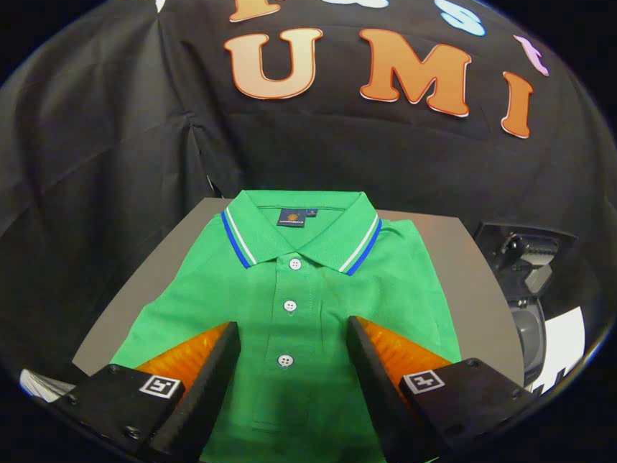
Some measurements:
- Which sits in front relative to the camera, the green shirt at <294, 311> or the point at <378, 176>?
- The green shirt at <294, 311> is closer.
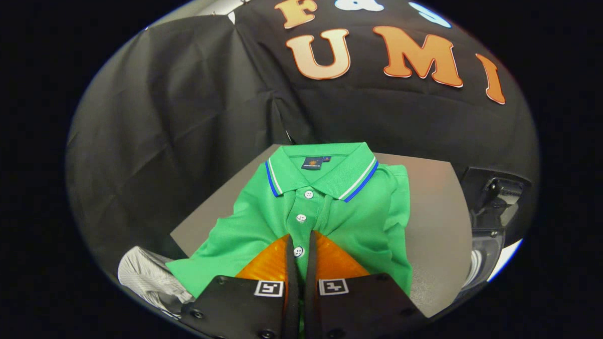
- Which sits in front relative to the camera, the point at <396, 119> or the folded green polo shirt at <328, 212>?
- The folded green polo shirt at <328, 212> is closer.
